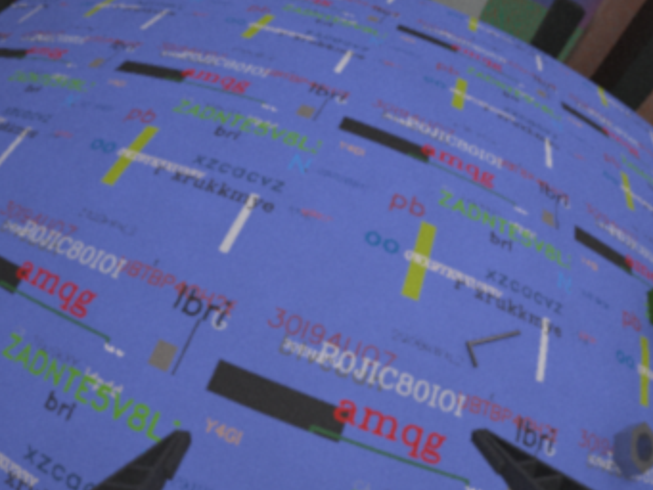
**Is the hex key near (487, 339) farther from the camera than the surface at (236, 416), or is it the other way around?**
the hex key near (487, 339)

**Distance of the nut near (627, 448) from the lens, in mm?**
224 millimetres

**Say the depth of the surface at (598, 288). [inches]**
12.6 inches

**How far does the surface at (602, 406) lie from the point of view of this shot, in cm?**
25.7 centimetres

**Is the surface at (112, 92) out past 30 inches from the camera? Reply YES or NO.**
NO

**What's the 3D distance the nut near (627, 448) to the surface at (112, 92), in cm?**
55.0 centimetres

